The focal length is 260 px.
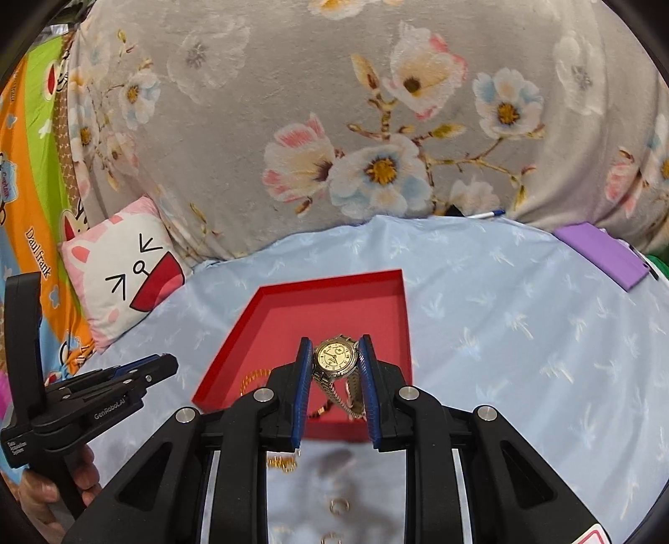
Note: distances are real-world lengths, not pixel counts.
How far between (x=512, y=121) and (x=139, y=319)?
988 millimetres

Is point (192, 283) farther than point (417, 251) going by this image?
Yes

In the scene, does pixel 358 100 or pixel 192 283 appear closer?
pixel 358 100

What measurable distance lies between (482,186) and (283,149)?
44.2cm

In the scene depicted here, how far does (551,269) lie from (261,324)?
0.526m

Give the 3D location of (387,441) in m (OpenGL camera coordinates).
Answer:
(0.015, -0.046, -0.064)

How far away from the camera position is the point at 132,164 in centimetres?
51.4

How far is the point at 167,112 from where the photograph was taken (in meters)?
0.412

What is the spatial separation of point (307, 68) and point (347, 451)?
0.586 m

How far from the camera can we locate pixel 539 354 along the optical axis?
0.768ft

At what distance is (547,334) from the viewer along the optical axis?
252 millimetres

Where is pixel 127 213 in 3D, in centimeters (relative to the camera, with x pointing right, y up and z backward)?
(-61.3, 20.0, -55.9)

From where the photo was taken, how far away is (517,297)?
32.0cm

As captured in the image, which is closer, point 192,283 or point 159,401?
point 159,401

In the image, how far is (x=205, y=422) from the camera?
2.65 inches

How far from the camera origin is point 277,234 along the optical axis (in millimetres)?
648

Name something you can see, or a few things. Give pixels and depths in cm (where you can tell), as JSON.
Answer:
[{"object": "gold watch", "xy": [334, 356], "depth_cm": 11.5}, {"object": "gold chain", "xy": [284, 462]}]

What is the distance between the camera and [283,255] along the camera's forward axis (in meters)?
0.602
